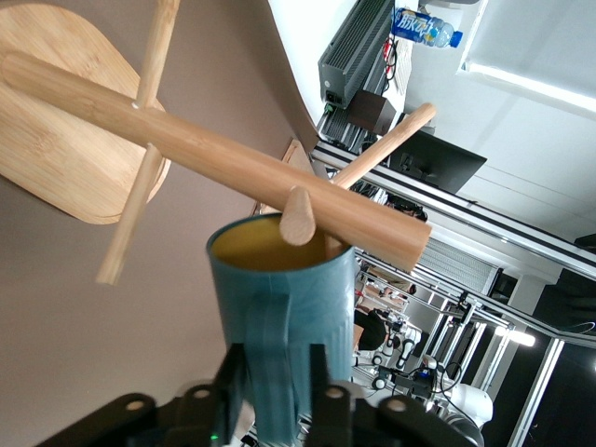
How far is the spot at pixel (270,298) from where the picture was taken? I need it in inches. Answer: 6.0
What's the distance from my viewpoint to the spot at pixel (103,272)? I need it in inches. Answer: 7.0
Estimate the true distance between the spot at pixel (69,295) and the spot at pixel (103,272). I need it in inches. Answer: 9.8
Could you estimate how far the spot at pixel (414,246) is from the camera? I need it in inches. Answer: 6.6
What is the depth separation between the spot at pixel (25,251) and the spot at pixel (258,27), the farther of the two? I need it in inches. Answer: 6.5
